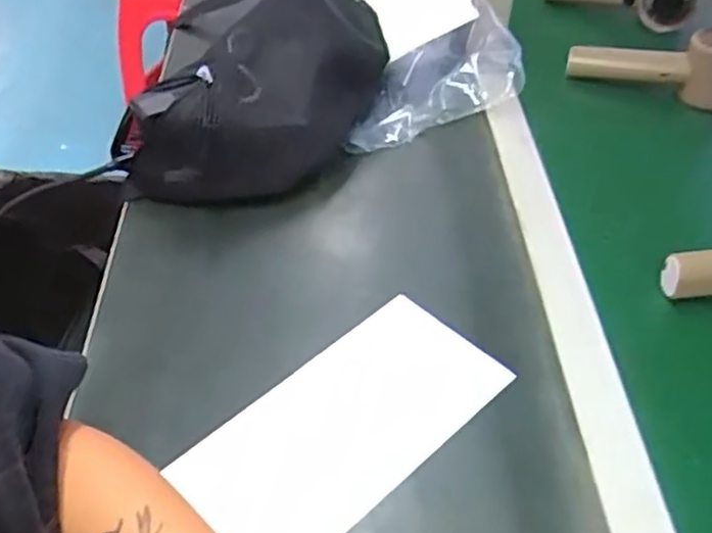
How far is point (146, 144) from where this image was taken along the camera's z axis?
21.91 inches

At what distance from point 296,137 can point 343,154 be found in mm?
52

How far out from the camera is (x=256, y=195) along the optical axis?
1.883 feet

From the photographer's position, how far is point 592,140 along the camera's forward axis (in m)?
0.731

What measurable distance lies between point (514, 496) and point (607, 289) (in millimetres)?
409

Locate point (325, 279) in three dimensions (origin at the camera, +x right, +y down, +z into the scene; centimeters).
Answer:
(-2.2, 0.9, 52.3)

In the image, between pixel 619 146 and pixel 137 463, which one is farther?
pixel 619 146

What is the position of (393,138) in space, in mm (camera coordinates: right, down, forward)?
(33, -110, 630)

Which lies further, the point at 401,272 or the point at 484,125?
the point at 484,125

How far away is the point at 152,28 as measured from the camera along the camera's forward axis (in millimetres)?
1549

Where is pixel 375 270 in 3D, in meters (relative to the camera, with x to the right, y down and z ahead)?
(0.014, 0.003, 0.518)

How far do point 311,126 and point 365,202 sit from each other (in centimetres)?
7.4

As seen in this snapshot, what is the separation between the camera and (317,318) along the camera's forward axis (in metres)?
0.494

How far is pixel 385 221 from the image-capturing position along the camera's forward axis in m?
0.557

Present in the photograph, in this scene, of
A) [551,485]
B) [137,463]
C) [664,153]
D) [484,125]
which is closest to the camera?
[137,463]

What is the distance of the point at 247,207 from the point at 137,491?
28.6 cm

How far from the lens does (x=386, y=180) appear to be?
59.7cm

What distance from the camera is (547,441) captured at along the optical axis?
0.408m

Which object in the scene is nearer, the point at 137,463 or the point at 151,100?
the point at 137,463

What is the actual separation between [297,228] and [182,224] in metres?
0.091

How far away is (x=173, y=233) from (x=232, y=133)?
0.293 ft

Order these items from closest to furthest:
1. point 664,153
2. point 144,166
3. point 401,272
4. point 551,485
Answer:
point 551,485
point 401,272
point 144,166
point 664,153

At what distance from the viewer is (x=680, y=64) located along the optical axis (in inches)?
26.59
